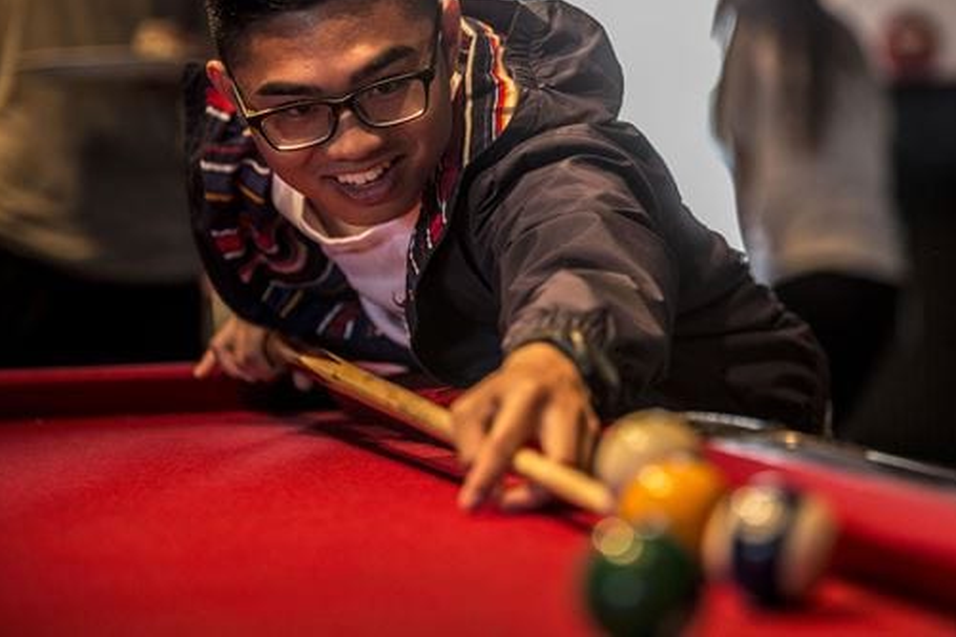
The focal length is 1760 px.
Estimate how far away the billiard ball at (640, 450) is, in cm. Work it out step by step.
Edge pixels: (594, 475), (693, 427)
Actual span: about 7.7 cm
Span in pixels = sqrt((693 - 594)^2 + (475 - 427)^2) = 110 px
Depth = focal length * actual span / span in pixels = 1760 * 7.7 / 110 = 123.2 cm
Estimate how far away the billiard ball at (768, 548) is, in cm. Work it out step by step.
Edge pixels: (713, 511), (826, 567)
Actual span: about 7.3 cm
Span in pixels = sqrt((826 - 713)^2 + (567 - 511)^2) = 126 px
Depth = focal length * actual span / span in pixels = 1760 * 7.3 / 126 = 102.0 cm
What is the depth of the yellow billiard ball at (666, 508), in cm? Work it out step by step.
Edge pixels: (623, 486), (706, 526)
Actual span: about 5.8 cm
Span in pixels = sqrt((706 - 623)^2 + (526 - 486)^2) = 92 px
Depth = focal length * actual span / span in pixels = 1760 * 5.8 / 92 = 111.0 cm
